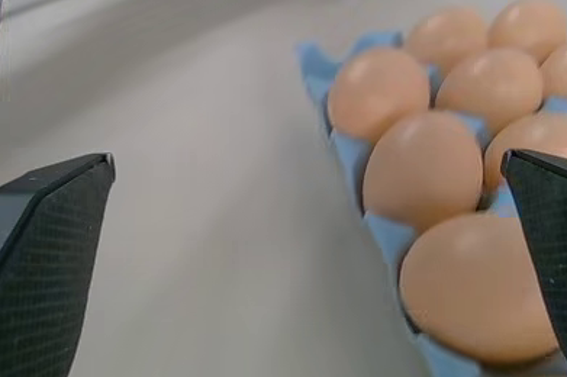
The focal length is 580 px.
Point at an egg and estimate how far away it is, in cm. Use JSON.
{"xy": [424, 174], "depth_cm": 19.6}
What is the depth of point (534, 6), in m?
0.293
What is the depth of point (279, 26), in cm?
38.4
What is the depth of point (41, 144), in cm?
28.7
